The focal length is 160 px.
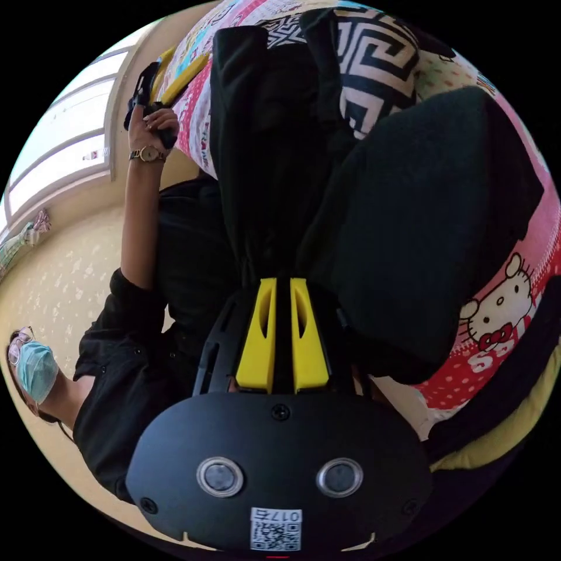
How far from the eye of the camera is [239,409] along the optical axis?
0.044 m

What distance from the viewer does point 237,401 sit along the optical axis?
0.046 m

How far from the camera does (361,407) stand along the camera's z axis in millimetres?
43

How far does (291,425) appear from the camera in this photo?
40 mm

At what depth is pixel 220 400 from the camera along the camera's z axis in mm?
46

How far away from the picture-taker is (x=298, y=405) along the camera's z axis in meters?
0.045

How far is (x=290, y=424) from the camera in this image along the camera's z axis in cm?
4.1

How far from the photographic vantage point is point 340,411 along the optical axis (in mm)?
43
